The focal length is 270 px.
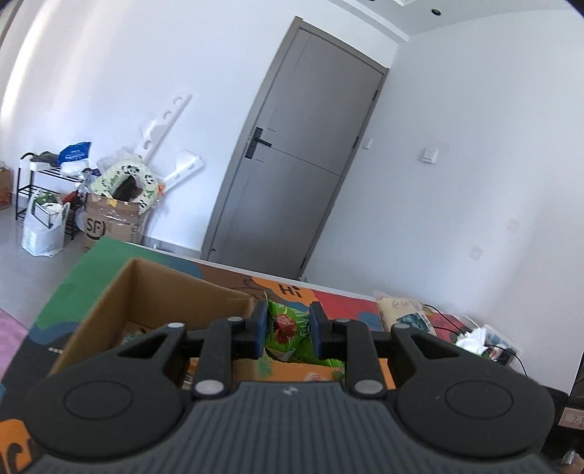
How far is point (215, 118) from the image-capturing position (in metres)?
1.692

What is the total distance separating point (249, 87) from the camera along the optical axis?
1.662 metres

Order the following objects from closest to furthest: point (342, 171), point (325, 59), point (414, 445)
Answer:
point (414, 445), point (325, 59), point (342, 171)

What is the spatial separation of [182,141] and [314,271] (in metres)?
1.412

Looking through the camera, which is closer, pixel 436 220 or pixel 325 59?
pixel 436 220

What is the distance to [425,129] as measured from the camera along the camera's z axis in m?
1.356

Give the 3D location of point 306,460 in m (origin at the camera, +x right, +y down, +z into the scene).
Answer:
(0.003, 0.039, 0.038)

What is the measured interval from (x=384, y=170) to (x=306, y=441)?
5.947ft

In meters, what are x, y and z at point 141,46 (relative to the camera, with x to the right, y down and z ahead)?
(-1.038, -1.386, 1.304)

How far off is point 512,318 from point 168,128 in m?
2.150

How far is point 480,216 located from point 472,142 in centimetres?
39.2

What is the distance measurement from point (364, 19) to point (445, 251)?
75.79 inches

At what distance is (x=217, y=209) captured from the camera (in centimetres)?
195.0

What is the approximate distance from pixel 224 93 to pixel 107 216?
1127 mm

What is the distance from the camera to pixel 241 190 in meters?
1.955

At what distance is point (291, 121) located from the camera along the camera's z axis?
1.848m

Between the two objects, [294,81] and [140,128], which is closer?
[140,128]

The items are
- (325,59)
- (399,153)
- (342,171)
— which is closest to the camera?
(399,153)

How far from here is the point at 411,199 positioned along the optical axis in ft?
4.529

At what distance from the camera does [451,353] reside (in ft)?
0.240

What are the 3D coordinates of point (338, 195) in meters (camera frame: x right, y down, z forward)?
(0.391, -0.390, 2.131)

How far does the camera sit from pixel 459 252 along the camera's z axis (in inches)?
40.11
